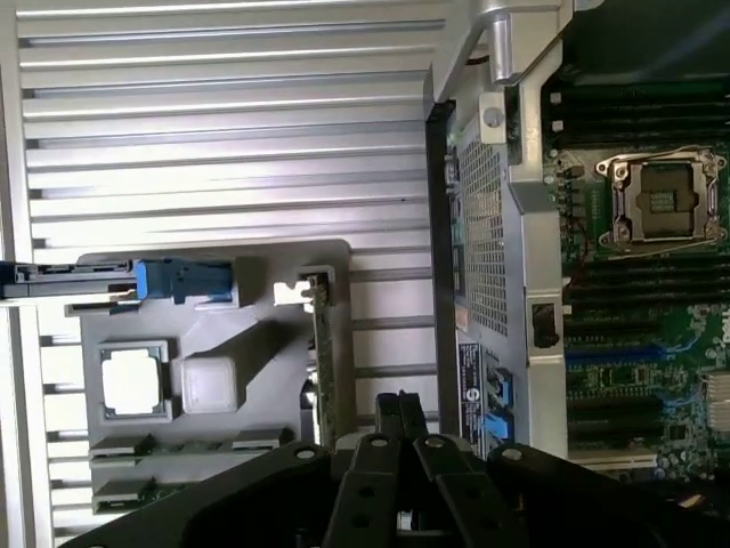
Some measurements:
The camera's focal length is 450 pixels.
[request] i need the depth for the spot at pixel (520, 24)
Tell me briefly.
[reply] Roughly 19.7 cm from the viewpoint.
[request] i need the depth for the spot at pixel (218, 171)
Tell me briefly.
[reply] Roughly 36.3 cm from the viewpoint.
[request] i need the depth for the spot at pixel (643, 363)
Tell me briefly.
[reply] Roughly 35.0 cm from the viewpoint.
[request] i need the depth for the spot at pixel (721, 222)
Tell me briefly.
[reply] Roughly 34.7 cm from the viewpoint.
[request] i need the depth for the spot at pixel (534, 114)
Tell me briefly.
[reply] Roughly 21.0 cm from the viewpoint.
